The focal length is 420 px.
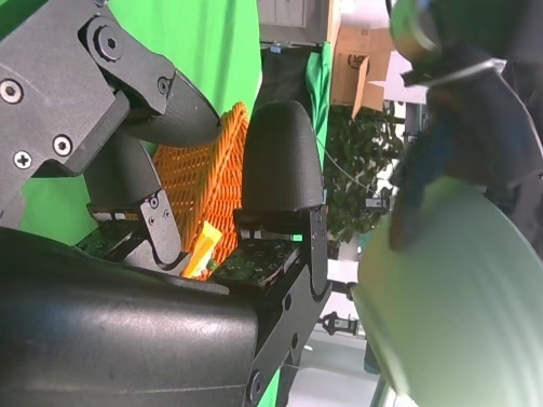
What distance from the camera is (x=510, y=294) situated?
0.239 m

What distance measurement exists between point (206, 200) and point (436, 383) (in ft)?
0.712

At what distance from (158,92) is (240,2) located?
23.24 inches

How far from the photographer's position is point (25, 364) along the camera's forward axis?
0.203 ft

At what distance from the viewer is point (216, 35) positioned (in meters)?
0.566

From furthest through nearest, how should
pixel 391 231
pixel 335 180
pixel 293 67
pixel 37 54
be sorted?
pixel 335 180 → pixel 293 67 → pixel 391 231 → pixel 37 54

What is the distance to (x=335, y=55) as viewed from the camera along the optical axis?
2424 mm

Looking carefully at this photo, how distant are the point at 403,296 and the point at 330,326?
131.9 cm

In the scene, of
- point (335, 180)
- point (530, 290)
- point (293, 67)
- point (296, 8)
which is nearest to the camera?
point (530, 290)

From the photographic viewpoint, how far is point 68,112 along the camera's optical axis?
9.7 cm

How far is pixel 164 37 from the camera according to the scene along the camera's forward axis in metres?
0.423

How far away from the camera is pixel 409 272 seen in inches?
10.79

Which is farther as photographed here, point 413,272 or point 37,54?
point 413,272

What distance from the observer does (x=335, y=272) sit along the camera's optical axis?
6.732 ft

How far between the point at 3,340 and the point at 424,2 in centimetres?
29.4

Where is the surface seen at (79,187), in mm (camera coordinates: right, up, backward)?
(-146, 12, -316)

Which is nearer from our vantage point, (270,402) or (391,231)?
(391,231)

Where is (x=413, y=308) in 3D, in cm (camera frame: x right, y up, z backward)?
(9.2, -6.8, -27.2)

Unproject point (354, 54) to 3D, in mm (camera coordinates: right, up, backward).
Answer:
(469, 841, -2382)

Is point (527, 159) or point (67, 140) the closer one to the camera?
point (67, 140)

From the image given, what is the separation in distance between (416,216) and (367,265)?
0.055 meters

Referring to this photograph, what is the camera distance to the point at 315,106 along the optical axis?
124.3 centimetres
